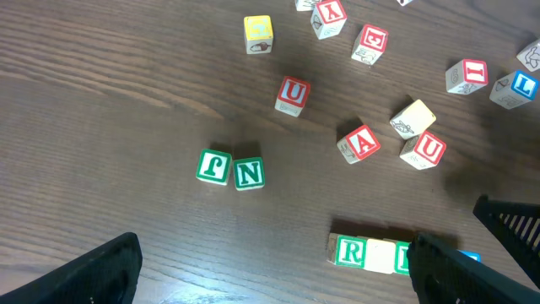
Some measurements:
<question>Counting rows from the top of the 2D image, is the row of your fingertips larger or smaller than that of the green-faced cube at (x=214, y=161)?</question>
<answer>larger</answer>
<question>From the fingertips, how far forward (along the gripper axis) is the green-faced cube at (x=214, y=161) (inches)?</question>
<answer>6.7</answer>
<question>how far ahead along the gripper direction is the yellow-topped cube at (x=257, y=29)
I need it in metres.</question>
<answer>0.265</answer>
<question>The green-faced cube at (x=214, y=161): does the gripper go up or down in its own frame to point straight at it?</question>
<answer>down</answer>
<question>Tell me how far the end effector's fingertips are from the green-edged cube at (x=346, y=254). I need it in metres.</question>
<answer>0.198</answer>
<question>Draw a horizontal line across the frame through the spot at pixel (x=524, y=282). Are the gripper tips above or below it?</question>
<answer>above</answer>
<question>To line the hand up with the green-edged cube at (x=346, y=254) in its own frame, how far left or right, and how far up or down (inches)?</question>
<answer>right by 2.9, then down by 5.3</answer>
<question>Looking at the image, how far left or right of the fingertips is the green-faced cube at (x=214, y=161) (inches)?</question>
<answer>left by 2.2</answer>
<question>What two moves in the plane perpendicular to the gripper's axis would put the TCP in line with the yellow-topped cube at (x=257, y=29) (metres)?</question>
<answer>left by 0.015, then up by 0.060</answer>
